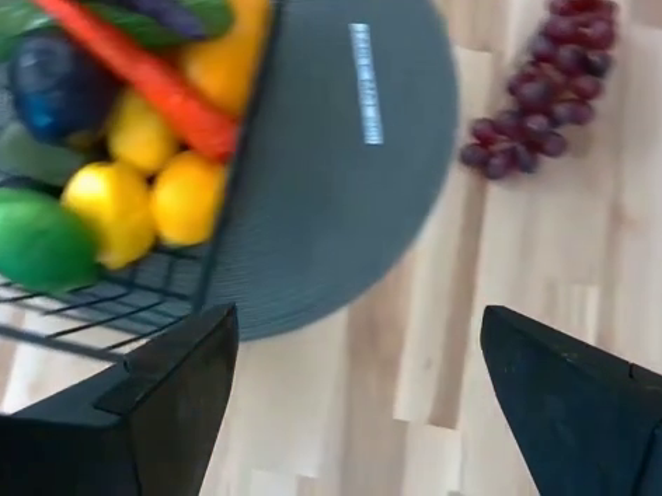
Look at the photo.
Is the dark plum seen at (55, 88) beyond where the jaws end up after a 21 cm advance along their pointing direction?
No.
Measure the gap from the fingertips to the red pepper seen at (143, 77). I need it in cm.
22.9
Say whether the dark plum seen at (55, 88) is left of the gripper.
Yes.
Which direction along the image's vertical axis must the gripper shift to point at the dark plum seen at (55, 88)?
up
